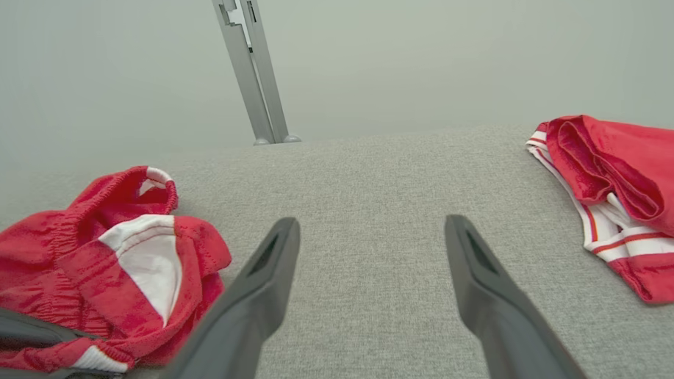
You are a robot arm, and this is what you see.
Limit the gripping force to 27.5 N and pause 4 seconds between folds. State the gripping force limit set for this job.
The gripping force limit is 27.5 N.

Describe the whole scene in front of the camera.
Two red and white pieces of clothing lie on a grey fabric-like surface, one bunched up on the left and one more neatly folded on the right. Dark gripper fingers reach in from the bottom of the view, and more dark gripper parts touch the clothing on the left. A grey metal frame stands at the back against a pale wall.

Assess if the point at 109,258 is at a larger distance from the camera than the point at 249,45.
no

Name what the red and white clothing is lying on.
A grey fabric-like surface.

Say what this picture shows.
A gripper's view of a grey surface with red and white clothing on both sides and a metal frame standing at the back.

